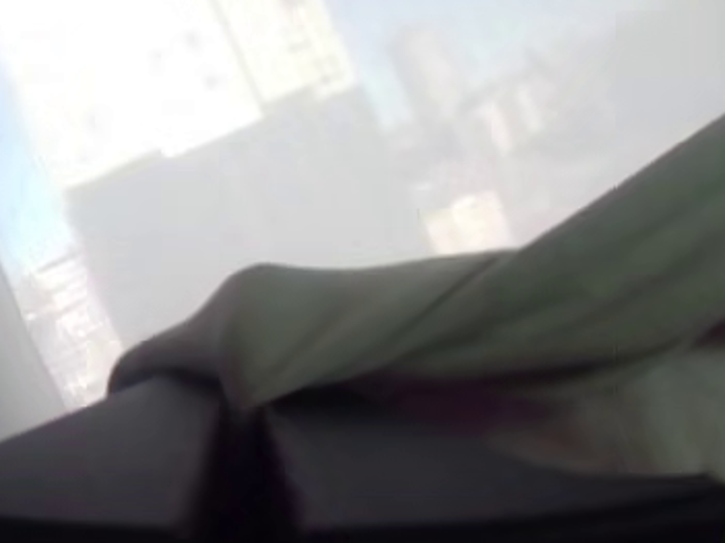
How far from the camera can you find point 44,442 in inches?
2.31

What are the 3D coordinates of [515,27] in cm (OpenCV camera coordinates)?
(18.3, -27.3, 77.5)

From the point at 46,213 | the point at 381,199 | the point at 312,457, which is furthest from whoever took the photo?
the point at 381,199

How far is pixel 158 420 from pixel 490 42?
30.01 inches

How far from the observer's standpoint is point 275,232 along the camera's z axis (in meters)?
0.686

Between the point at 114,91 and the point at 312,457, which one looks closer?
the point at 312,457

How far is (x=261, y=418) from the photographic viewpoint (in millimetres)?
83

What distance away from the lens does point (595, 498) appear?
49mm

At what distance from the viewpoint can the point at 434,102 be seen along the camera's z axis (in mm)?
740

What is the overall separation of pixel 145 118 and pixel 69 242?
0.459ft

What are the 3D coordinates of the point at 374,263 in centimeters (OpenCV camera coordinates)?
(1.3, -0.8, 71.7)

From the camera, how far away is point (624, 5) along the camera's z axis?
83.0 centimetres

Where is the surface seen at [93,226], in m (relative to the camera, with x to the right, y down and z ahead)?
(-0.249, -0.040, 0.631)

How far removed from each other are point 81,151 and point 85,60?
9.1 centimetres

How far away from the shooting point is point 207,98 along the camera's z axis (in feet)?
2.180

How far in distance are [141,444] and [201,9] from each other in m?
0.674

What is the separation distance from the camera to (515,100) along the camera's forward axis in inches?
30.42

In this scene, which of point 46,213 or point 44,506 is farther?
point 46,213

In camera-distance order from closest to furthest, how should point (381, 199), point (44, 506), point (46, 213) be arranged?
1. point (44, 506)
2. point (46, 213)
3. point (381, 199)

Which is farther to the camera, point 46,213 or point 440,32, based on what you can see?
point 440,32

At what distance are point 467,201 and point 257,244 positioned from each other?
9.05 inches

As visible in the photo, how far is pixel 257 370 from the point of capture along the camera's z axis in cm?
9.4
